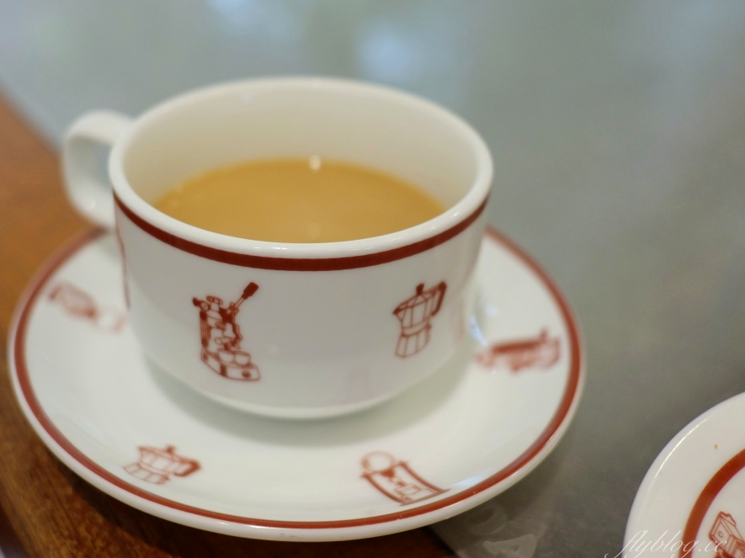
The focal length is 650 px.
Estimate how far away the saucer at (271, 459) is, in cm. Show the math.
Edges: (11, 383), (582, 383)
Physical size ≈ 16.0 cm
Size in pixels = 582 − 11 = 571 px
Depth = focal length × physical size / size in pixels = 650 × 16.0 / 571 = 18.2 cm
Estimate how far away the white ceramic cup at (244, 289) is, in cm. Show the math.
Edges: (64, 178), (491, 178)
Physical size ≈ 11.2 cm
Size in pixels = 491 − 64 = 427 px
Depth = focal length × physical size / size in pixels = 650 × 11.2 / 427 = 17.0 cm
